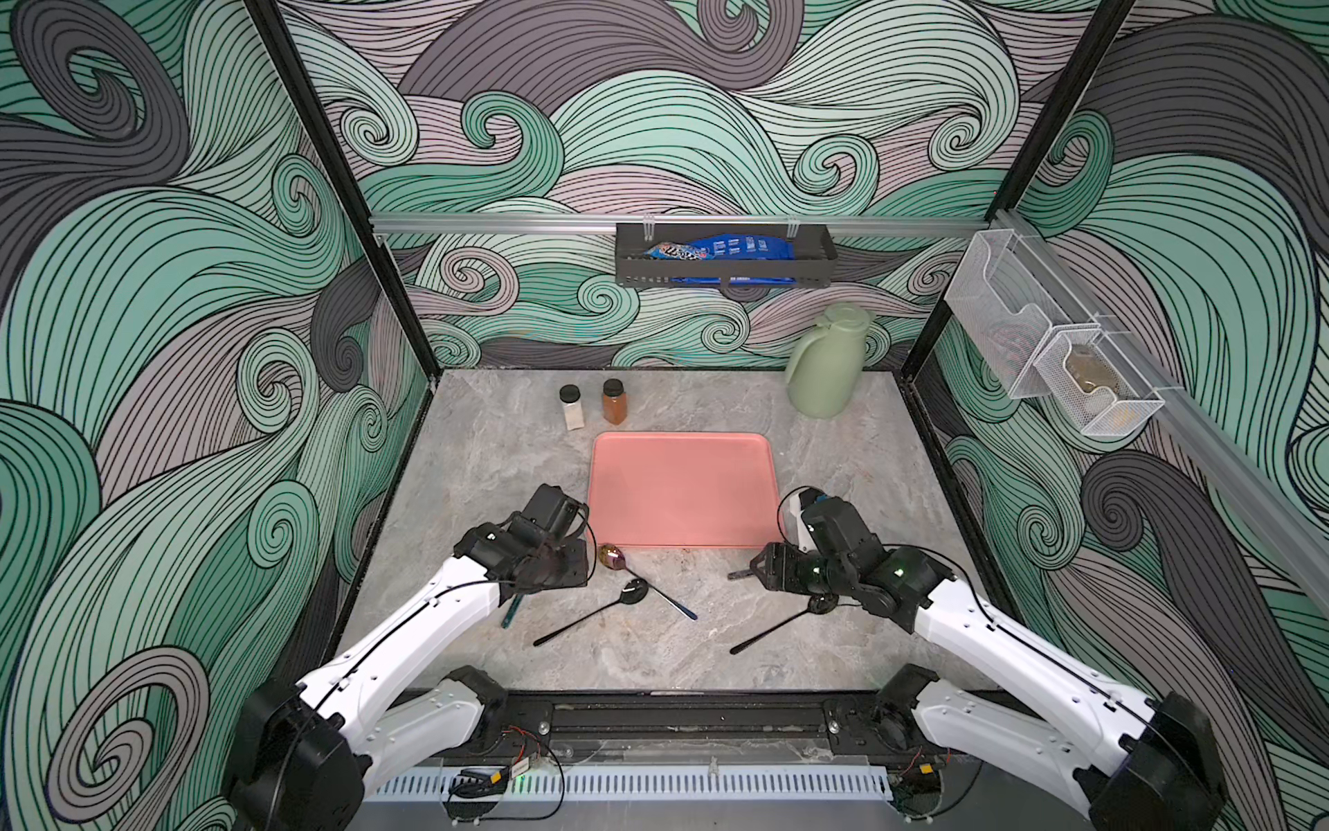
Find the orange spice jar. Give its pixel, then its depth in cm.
(615, 398), 106.9 cm
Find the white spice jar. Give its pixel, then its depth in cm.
(570, 393), 105.9 cm
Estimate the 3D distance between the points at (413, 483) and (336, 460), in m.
0.161
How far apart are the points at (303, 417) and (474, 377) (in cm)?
43.8
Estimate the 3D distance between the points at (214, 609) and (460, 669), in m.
0.319
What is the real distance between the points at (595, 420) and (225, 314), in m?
0.657
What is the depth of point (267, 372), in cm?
74.1
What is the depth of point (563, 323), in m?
1.195
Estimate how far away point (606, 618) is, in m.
0.858
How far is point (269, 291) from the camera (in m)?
0.745
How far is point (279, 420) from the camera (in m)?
0.767
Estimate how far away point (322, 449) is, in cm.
86.4
